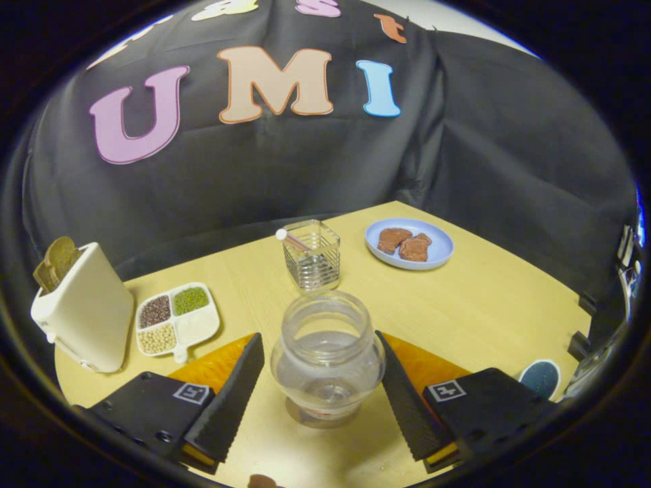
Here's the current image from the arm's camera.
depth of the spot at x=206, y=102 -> 365 mm
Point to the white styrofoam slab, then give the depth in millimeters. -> I can't find the white styrofoam slab in this picture.
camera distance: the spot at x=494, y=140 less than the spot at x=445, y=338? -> no
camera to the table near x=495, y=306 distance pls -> 282 mm
